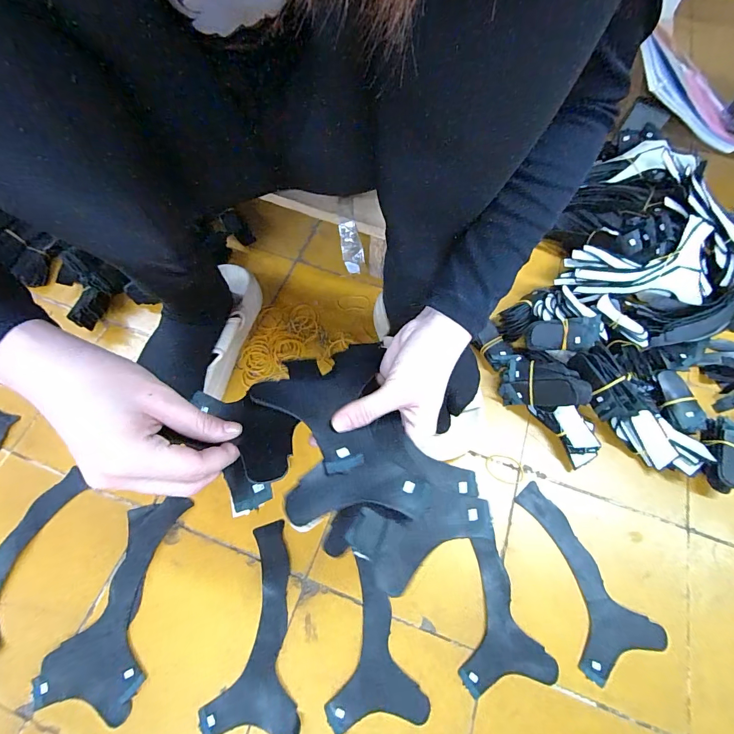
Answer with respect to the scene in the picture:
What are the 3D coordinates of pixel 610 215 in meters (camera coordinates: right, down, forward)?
(0.372, -0.232, 0.589)

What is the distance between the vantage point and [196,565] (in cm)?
42.5

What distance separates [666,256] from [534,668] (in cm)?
52.2

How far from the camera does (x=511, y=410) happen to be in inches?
19.99

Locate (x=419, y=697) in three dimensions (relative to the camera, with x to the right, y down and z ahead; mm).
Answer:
(51, 321, 374)

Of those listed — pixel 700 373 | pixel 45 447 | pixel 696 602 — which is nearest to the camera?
pixel 696 602

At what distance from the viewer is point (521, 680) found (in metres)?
0.38

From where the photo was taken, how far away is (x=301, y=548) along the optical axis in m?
0.43

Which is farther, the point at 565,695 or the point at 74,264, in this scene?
the point at 74,264

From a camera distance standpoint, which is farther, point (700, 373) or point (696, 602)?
point (700, 373)

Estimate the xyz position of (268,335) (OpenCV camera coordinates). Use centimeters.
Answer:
(-14.2, -4.6, 55.4)

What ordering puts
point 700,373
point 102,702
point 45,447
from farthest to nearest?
point 700,373 > point 45,447 > point 102,702

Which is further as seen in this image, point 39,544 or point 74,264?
point 74,264

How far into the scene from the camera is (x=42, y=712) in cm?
36.5

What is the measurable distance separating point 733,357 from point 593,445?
0.838ft

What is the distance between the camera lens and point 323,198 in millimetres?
516

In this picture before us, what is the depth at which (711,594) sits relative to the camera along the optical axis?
42.0 centimetres

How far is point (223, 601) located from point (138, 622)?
85 mm

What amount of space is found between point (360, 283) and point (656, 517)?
1.589 feet

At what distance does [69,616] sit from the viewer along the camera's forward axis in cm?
39.8

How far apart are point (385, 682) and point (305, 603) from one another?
0.11m

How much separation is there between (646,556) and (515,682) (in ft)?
0.66

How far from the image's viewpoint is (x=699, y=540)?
0.44 m
